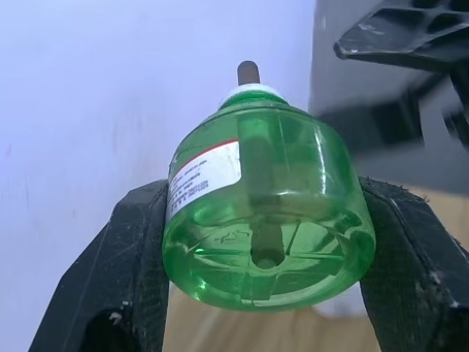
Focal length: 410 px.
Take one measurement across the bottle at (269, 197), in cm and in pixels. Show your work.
True size ≈ 3.9 cm
Edge pixels: (168, 189), (366, 206)
Apparent size = √((366 - 168)² + (206 - 189)²) = 199 px
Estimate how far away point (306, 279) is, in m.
0.084
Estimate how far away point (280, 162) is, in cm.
7.5
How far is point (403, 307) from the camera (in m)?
0.068
